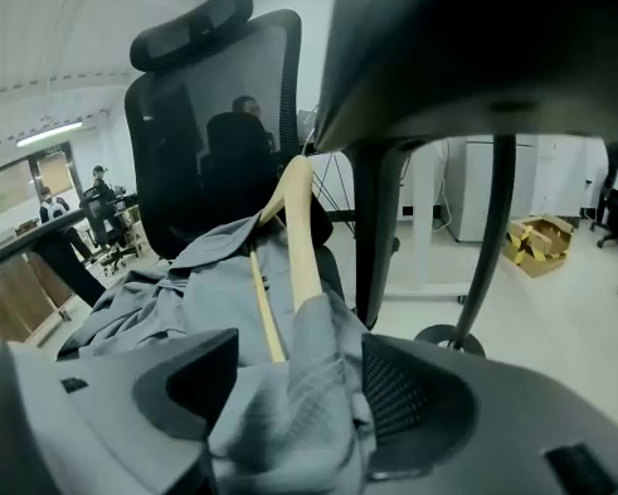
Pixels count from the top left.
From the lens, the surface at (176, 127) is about 13.2 inches away.
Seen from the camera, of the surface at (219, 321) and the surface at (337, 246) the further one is the surface at (337, 246).
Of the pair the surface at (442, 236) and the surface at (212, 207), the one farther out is the surface at (442, 236).
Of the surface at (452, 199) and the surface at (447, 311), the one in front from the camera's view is the surface at (447, 311).
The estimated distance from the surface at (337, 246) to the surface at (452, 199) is 35.7 inches.
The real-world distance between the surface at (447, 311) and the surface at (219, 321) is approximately 35.1 inches.
